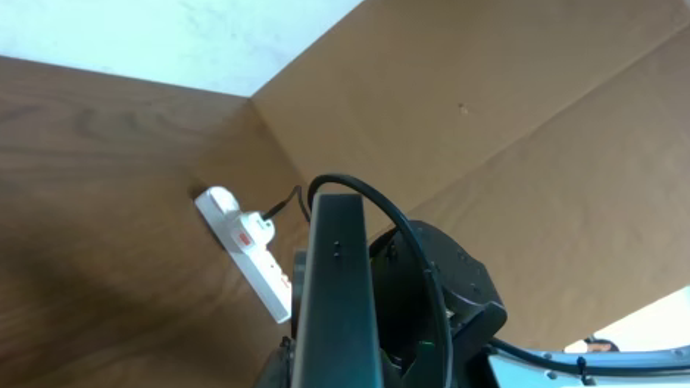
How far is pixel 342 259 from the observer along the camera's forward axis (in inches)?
3.68

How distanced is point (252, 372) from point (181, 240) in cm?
18.1

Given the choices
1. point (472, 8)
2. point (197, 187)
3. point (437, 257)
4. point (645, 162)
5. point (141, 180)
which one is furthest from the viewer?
point (472, 8)

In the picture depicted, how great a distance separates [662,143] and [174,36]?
32.91 inches

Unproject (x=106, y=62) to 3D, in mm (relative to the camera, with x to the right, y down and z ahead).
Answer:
(-320, -177, 642)

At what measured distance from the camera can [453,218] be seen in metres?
0.966

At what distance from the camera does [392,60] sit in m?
0.985

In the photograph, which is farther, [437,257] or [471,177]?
[471,177]

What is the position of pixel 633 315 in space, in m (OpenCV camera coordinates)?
(0.537, 0.226, 0.880)

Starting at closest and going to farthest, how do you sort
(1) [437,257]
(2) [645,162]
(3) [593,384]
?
(1) [437,257]
(3) [593,384]
(2) [645,162]

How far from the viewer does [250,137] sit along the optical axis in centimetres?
97.6

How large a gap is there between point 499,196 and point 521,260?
0.134m

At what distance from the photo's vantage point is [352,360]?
0.236ft

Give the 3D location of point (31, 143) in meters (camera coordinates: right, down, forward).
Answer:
(-0.312, -0.050, 0.473)

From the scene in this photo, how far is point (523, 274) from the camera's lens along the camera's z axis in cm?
93.2

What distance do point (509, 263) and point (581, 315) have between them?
0.163 meters

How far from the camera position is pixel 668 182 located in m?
0.846

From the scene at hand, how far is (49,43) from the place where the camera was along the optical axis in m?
0.543

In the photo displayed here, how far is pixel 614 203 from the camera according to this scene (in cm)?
87.6

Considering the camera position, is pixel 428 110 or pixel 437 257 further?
pixel 428 110

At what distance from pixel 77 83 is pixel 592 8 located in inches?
33.57

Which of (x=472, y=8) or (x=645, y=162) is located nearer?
(x=645, y=162)

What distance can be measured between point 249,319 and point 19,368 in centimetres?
29.4
